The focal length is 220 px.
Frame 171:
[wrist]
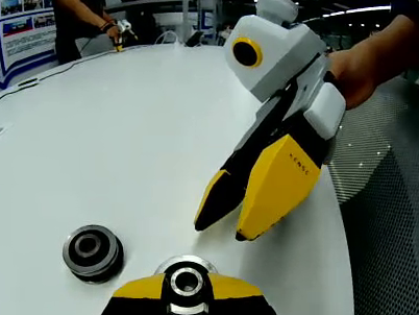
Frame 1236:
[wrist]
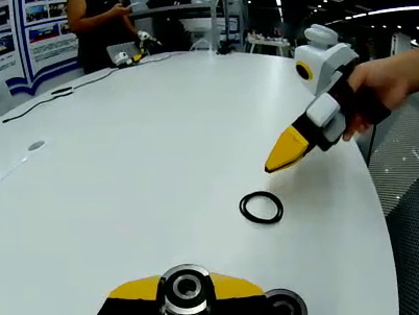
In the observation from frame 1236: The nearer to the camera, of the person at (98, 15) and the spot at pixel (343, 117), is the spot at pixel (343, 117).
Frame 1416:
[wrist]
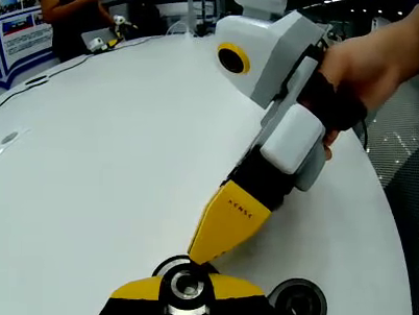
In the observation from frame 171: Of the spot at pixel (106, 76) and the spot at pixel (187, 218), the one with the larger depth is the spot at pixel (106, 76).
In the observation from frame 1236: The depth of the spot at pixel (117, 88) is 664 mm.
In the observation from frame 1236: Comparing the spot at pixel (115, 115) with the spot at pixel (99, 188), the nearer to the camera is the spot at pixel (99, 188).
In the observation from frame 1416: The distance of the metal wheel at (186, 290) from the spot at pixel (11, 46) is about 2409 mm.
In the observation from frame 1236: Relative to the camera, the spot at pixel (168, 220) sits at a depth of 209 mm.
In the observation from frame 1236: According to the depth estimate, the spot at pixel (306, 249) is 179 mm from the camera.
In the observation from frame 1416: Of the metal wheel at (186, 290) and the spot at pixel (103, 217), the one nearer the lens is the metal wheel at (186, 290).
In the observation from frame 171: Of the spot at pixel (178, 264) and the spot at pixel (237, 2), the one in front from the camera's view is the spot at pixel (178, 264).
